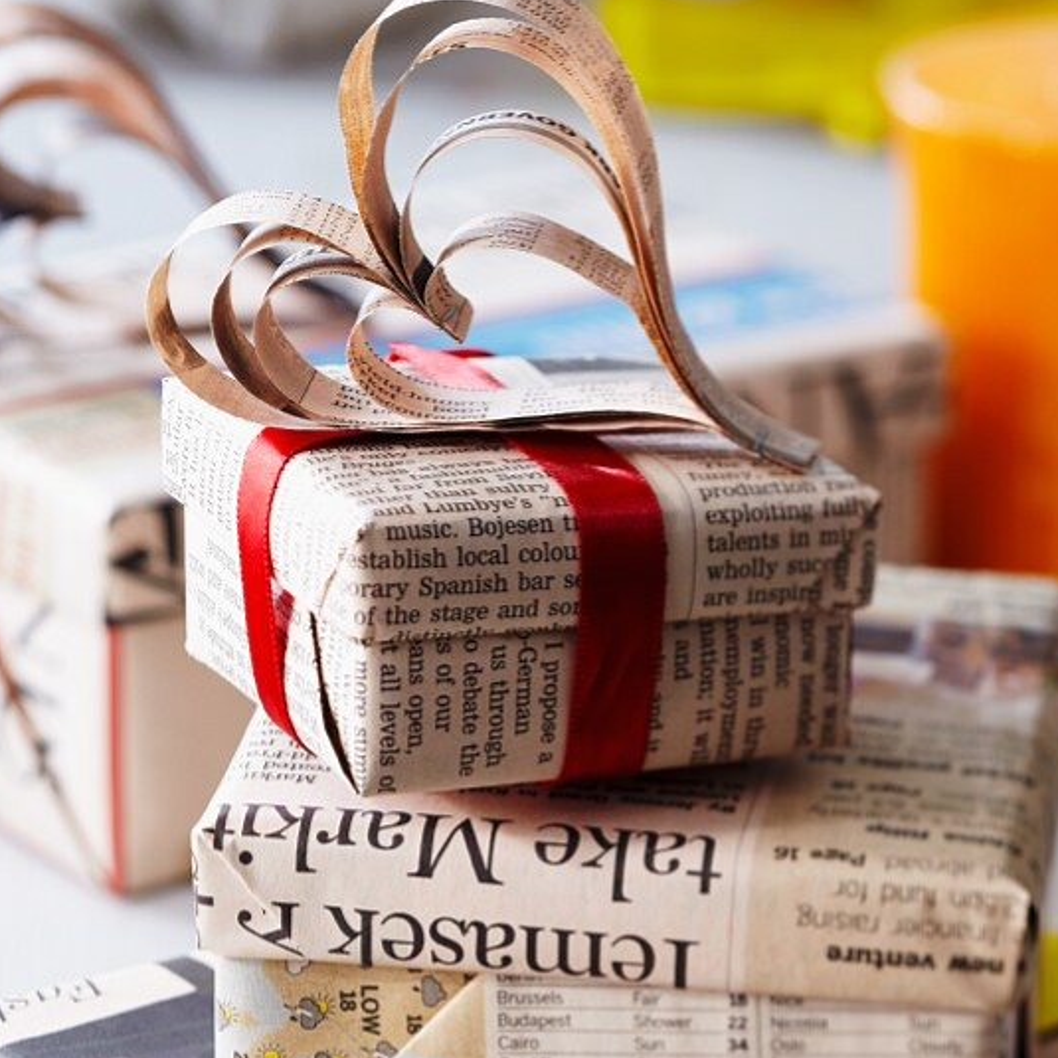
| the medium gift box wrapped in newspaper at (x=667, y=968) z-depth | 64cm |
